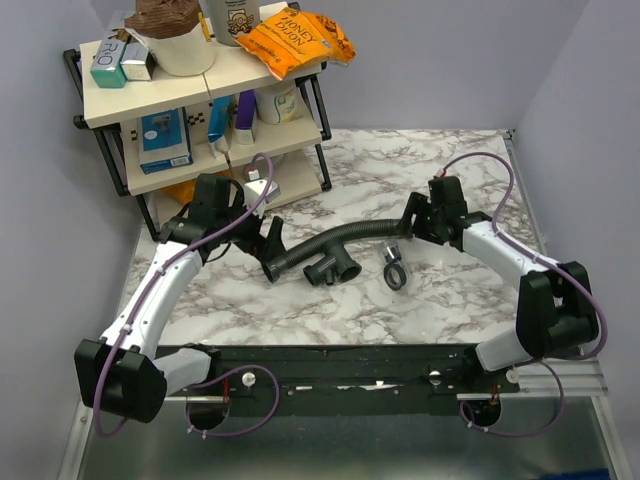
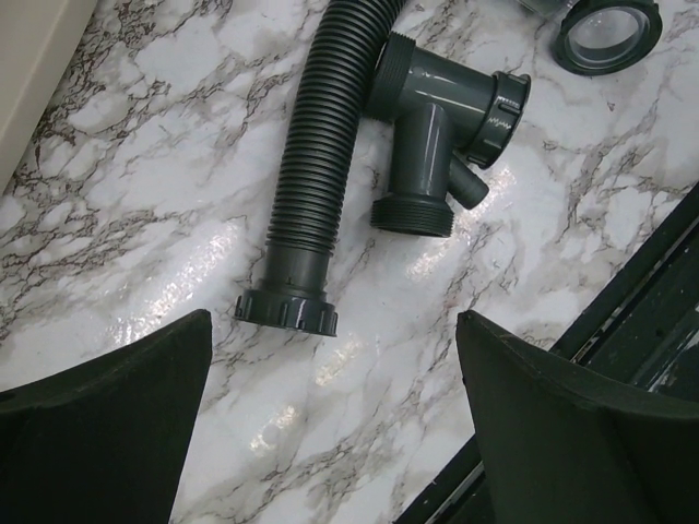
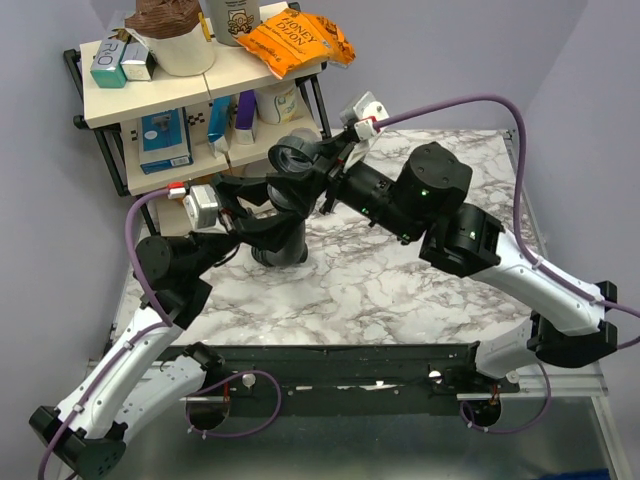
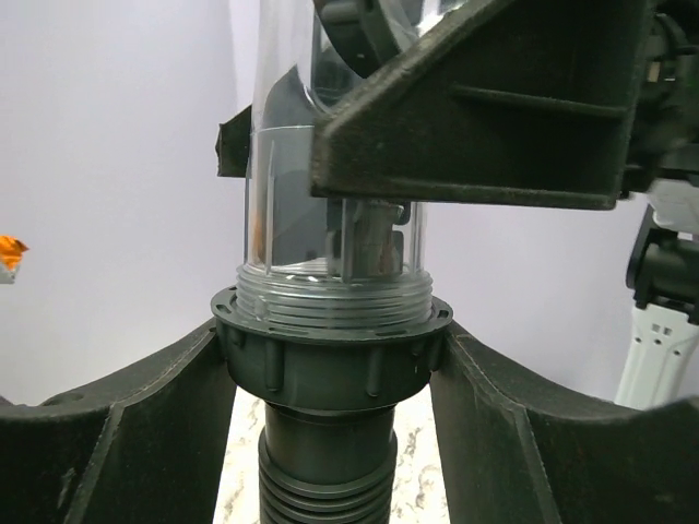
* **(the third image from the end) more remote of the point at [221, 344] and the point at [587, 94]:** point at [587, 94]
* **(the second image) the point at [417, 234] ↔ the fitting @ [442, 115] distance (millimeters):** 87
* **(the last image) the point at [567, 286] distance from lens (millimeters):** 758
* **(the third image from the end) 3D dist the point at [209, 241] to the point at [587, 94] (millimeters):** 330
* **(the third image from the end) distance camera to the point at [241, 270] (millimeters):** 308
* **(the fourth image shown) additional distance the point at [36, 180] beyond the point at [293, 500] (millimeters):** 487
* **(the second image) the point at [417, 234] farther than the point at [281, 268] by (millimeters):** 57
